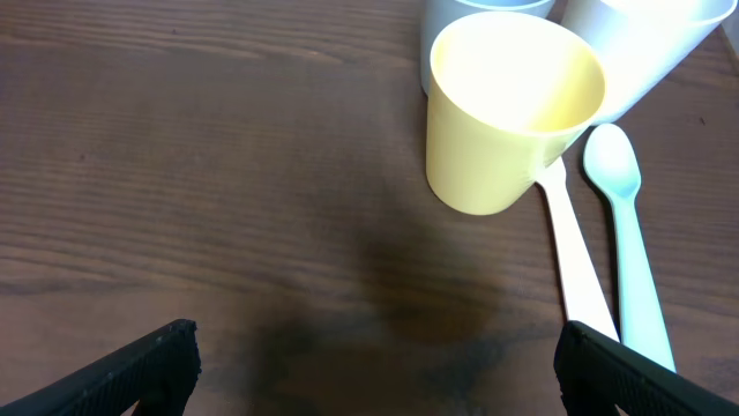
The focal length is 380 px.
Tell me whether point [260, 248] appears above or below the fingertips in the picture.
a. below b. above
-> b
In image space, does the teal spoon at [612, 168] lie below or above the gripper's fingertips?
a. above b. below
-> a
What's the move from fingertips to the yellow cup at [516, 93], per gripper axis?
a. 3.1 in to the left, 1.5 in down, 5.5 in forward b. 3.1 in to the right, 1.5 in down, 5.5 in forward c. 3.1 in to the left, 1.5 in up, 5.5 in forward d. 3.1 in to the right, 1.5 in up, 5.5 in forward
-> d
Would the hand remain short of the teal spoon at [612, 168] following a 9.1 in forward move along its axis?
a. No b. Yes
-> a
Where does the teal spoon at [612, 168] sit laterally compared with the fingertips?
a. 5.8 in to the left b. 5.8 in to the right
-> b
